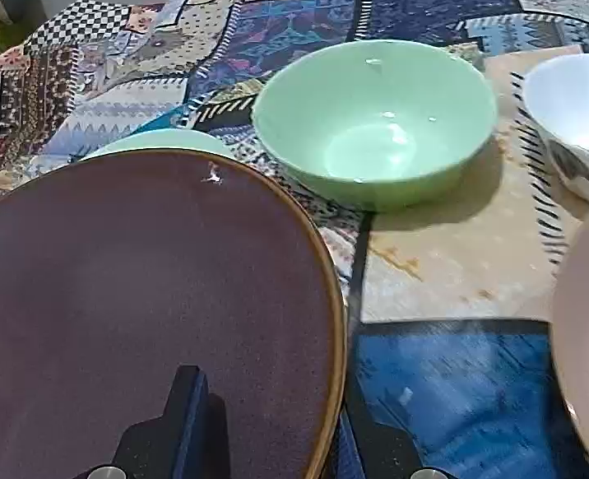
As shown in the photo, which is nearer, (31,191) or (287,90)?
(31,191)

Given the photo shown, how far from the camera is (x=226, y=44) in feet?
2.19

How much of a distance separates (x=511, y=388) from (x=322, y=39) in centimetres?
52.2

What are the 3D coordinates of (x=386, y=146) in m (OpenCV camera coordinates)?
(0.060, -0.061, 0.328)

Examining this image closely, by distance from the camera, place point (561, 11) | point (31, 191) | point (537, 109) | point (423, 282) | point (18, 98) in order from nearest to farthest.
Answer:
point (31, 191) → point (423, 282) → point (537, 109) → point (561, 11) → point (18, 98)

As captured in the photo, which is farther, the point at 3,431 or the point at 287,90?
the point at 287,90

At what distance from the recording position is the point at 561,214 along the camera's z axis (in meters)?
0.26

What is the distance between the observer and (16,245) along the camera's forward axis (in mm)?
180

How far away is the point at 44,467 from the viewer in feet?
0.40

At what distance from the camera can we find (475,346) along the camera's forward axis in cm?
20.9

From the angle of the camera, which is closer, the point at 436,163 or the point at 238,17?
the point at 436,163

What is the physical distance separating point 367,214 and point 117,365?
18.2 cm

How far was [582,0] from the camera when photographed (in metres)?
0.50

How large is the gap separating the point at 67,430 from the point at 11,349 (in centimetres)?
4.5

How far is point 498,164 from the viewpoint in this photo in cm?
29.6

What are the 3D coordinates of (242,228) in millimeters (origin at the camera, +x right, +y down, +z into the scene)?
(-16, -3, 152)

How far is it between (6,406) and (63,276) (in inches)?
2.01

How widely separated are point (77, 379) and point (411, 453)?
0.10 meters

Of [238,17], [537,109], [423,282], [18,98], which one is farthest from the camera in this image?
[18,98]

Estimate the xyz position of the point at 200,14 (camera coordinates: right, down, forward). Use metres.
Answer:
(-0.146, -0.363, 0.753)

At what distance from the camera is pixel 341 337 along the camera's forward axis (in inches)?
4.55

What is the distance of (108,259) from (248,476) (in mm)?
96

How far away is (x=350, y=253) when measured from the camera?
26.0 centimetres
